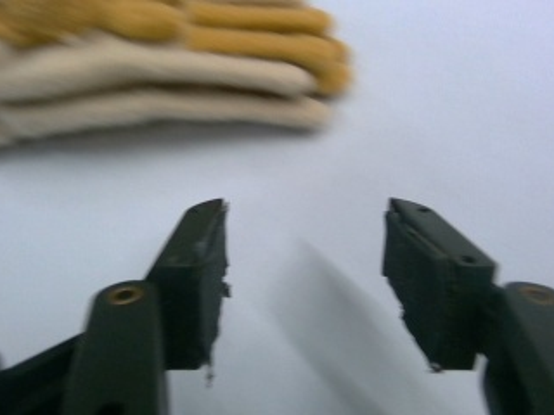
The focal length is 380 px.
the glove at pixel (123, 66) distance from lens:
0.16 metres.
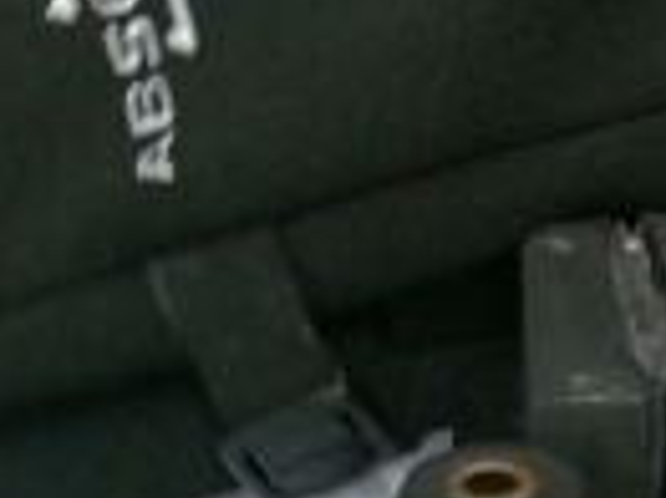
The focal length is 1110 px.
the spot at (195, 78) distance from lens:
0.13 metres.
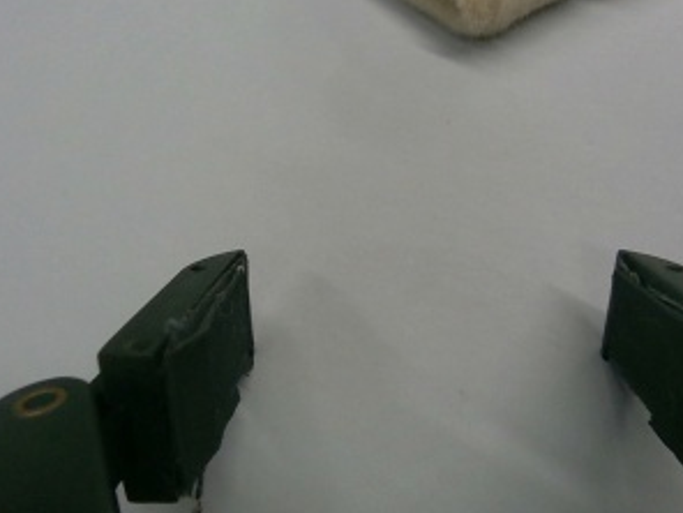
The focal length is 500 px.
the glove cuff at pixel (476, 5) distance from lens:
0.13 metres.
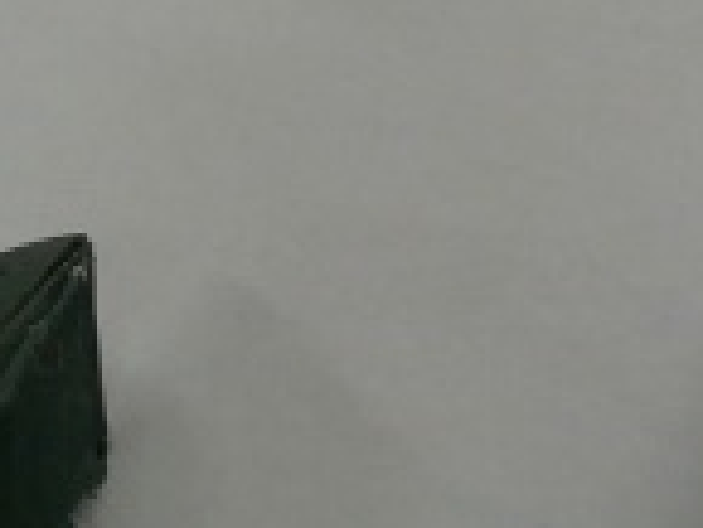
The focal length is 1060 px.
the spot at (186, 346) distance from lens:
0.11 metres.
